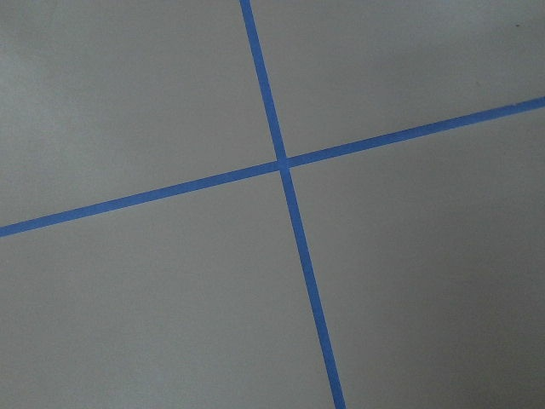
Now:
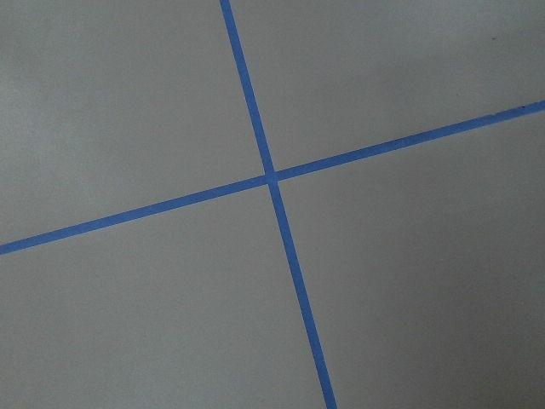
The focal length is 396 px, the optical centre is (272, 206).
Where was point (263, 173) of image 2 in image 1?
[275, 159]
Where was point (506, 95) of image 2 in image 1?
[529, 86]
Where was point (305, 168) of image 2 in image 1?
[318, 155]
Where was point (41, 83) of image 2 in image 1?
[47, 59]
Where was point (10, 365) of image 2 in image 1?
[11, 348]
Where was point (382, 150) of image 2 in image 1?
[399, 139]
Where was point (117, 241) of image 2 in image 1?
[122, 225]
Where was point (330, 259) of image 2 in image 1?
[342, 250]
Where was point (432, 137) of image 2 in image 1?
[451, 127]
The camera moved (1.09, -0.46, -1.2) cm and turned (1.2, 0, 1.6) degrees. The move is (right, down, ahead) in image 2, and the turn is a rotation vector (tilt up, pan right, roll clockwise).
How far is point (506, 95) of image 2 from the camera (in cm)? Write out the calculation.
Match in image 1: (529, 86)
Lens distortion: small
Without the rotation = (529, 86) rotated by (-1.2, 0, -1.6) degrees = (524, 88)
Parallax in x = 524 - 506 = 18 px
Pixels from centre = 524 - 272 = 252 px
Depth = (focal length * move right - pixels from centre * move ahead) / parallax = (396 * 1.09 - 252 * (-1.2)) / 18 = (431.64 - (-302.4)) / 18 = 734.04 / 18 = 40.8 cm
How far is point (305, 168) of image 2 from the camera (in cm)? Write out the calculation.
Match in image 1: (318, 155)
Lens distortion: small
Without the rotation = (318, 155) rotated by (-1.2, 0, -1.6) degrees = (317, 162)
Parallax in x = 317 - 305 = 12 px
Pixels from centre = 317 - 272 = 45 px
Depth = (focal length * move right - pixels from centre * move ahead) / parallax = (396 * 1.09 - 45 * (-1.2)) / 12 = (431.64 - (-54)) / 12 = 485.64 / 12 = 40.5 cm
